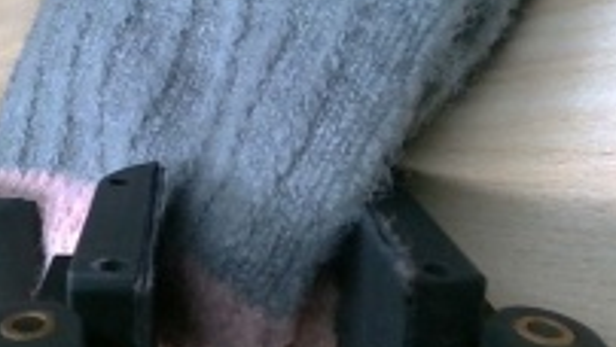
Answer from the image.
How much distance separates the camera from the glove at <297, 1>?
0.108 m.
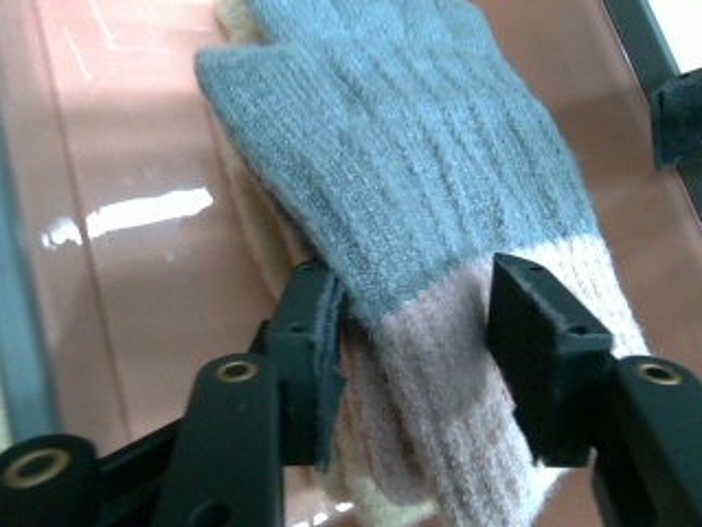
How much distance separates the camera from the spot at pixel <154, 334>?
0.156 m.
